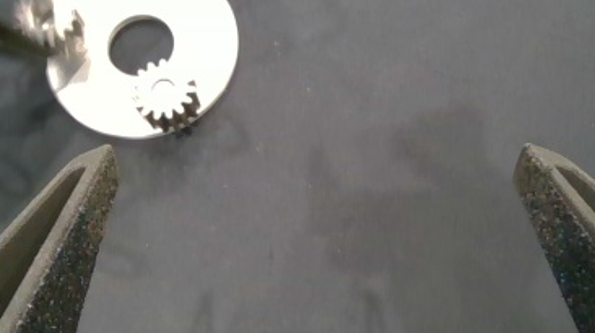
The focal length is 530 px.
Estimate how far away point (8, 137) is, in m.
0.373
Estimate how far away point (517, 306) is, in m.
0.328
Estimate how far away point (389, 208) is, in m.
0.348
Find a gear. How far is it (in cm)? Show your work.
Location: (165, 93)
Endpoints: (138, 78), (194, 118)
Apparent size = √((194 − 138)² + (118 − 78)²) = 69 px
Physical size ≈ 4.7 cm
Depth = focal length × physical size ÷ apparent size = 530 × 4.7 ÷ 69 = 36.1 cm
